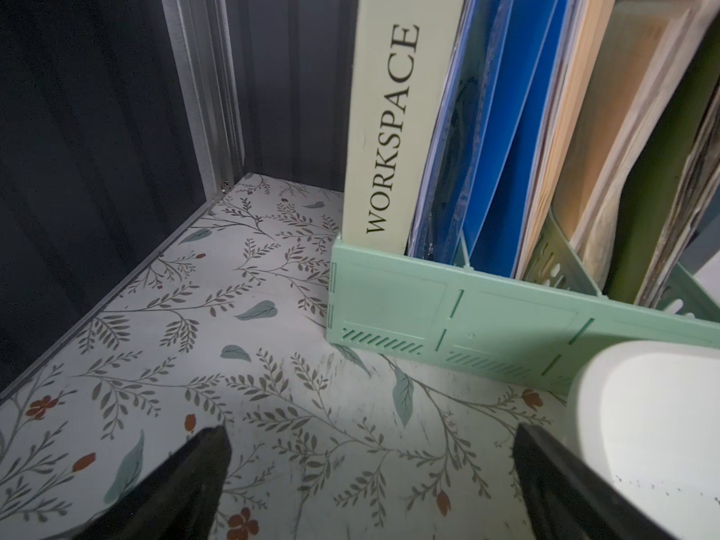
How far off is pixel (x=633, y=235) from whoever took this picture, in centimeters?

19.8 cm

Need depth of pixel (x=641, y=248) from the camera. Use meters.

0.193 m

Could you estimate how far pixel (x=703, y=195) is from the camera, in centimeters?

15.8 cm

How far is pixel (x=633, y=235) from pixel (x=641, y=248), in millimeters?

10 mm

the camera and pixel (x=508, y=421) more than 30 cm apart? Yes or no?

no

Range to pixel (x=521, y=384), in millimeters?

229 mm

